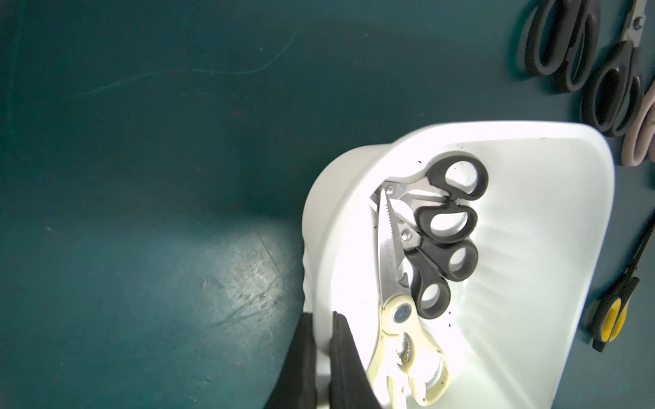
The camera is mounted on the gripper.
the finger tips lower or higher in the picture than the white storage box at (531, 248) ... Lower.
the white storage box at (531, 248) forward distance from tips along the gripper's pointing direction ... 56 mm.
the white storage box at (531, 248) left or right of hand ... Right.
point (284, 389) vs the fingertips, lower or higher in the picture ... Lower.
